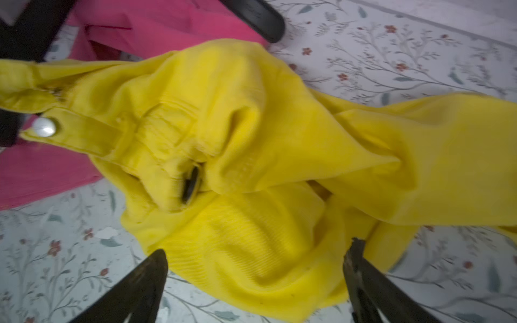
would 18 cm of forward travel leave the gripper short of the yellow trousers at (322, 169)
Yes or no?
no
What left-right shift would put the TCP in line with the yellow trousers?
Relative to the jaws, the side-to-side position of the yellow trousers is 6.3 cm to the right.
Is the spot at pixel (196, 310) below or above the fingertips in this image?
The spot at pixel (196, 310) appears below the fingertips in the image.
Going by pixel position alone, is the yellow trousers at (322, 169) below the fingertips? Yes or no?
No.
